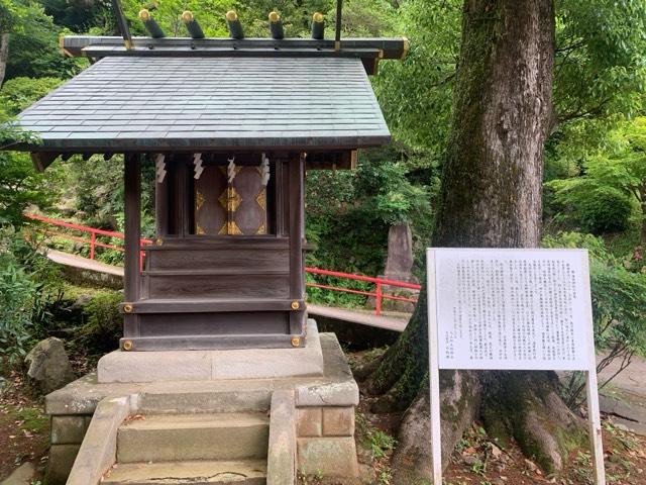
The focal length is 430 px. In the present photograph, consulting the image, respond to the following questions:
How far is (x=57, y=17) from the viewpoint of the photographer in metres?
20.6

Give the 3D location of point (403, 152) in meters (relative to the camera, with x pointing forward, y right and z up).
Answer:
(15.88, 2.97, 3.34)

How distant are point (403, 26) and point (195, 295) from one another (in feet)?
24.1

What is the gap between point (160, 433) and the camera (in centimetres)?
372

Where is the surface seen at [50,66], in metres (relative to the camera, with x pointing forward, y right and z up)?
(17.30, -10.96, 7.10)

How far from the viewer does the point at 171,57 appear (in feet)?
18.9

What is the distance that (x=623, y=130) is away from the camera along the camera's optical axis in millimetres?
10000

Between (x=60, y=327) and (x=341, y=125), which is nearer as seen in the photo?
(x=341, y=125)

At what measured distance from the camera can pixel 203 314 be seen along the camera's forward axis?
4691 millimetres

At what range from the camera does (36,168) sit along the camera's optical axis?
13.4ft

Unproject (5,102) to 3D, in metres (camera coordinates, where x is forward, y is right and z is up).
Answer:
(5.17, -3.82, 1.68)

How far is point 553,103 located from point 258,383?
22.5ft

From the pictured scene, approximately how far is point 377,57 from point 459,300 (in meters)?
3.73

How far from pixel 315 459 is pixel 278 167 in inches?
126

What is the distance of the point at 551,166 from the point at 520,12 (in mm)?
15197

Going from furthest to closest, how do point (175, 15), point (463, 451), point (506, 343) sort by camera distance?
point (175, 15)
point (463, 451)
point (506, 343)

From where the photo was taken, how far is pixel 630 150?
12.8 metres

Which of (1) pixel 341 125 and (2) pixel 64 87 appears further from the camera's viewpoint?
(2) pixel 64 87

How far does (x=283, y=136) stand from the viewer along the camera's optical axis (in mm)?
3883

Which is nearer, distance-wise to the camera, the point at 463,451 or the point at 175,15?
the point at 463,451

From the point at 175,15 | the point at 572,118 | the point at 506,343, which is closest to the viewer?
the point at 506,343

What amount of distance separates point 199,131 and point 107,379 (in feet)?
8.69

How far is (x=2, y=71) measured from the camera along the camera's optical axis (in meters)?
14.4
